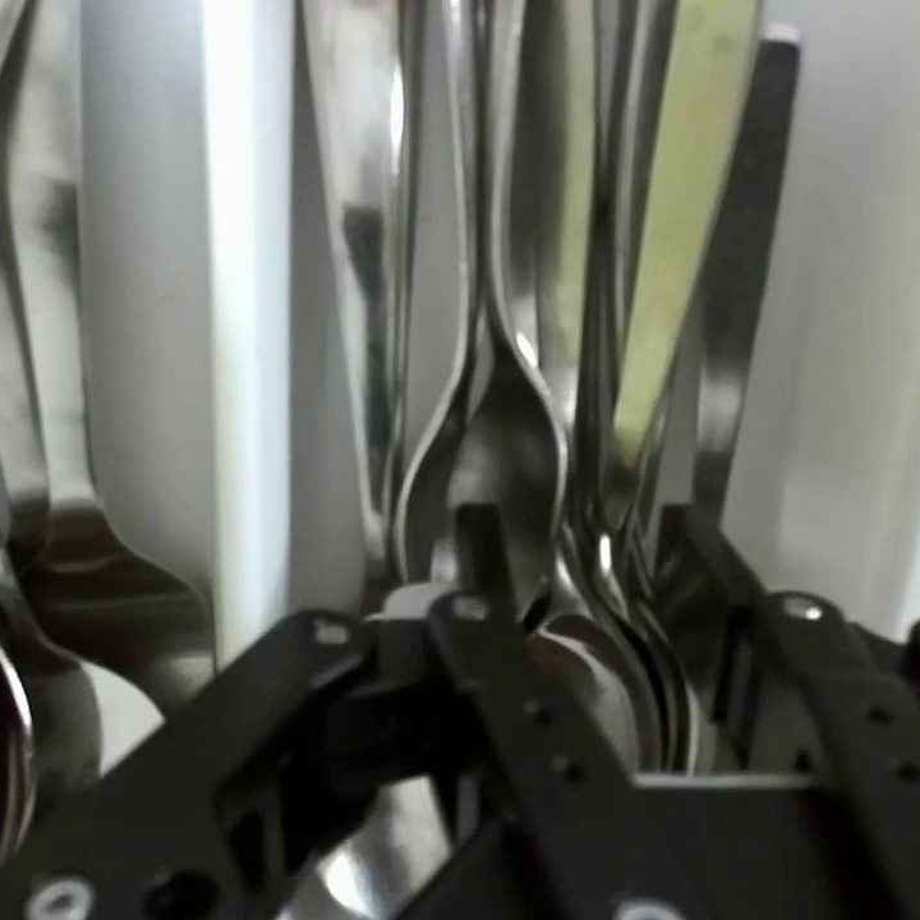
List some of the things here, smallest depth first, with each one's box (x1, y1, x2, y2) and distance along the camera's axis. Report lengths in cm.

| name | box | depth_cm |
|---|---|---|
| large metal spoon | [302, 0, 422, 607] | 16.2 |
| small metal spoon | [392, 0, 483, 581] | 18.6 |

